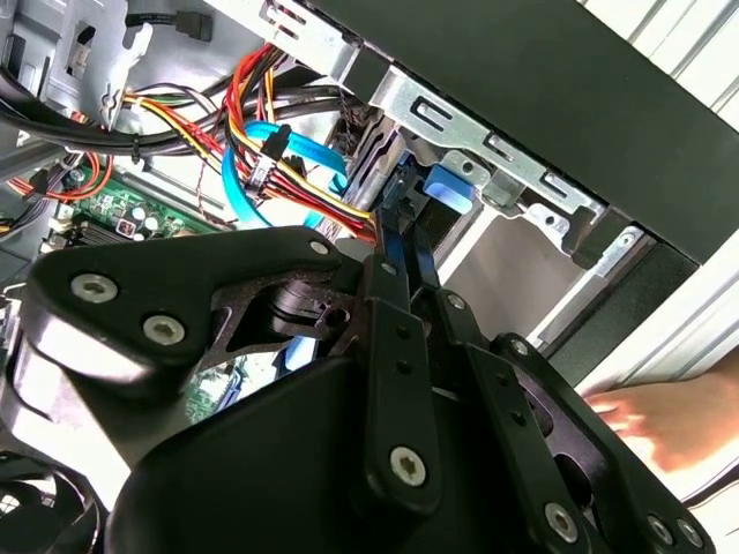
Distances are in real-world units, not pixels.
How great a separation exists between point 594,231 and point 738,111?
9.58 inches

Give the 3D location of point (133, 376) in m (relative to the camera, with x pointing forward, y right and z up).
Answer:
(0.065, -0.034, -0.015)

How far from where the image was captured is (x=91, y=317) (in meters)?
0.064

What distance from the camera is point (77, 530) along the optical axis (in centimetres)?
31.9

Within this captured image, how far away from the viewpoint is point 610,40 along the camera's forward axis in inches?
4.60

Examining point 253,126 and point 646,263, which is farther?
point 253,126

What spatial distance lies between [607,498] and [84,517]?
0.374m

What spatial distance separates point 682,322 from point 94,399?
429 mm

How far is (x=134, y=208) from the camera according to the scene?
291mm

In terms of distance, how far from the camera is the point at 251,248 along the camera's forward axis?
9.7cm

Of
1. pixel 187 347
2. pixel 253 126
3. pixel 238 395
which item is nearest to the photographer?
pixel 187 347

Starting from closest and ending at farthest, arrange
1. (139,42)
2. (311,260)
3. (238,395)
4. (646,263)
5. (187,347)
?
(187,347) → (311,260) → (646,263) → (139,42) → (238,395)

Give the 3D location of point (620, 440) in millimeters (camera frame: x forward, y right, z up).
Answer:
(100, 56, -37)

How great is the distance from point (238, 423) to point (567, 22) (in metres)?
0.120

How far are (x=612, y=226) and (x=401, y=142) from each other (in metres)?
0.076

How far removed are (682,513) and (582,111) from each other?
9.9 cm

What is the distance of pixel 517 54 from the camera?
0.387 feet

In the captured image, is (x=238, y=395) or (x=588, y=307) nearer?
(x=588, y=307)

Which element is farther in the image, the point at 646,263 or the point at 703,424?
the point at 703,424

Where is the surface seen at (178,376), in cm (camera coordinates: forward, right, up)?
(6.7, -2.8, -1.5)

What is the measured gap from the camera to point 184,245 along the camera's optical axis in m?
0.088

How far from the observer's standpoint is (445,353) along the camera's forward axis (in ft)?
0.359

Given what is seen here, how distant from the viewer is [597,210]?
0.477 ft
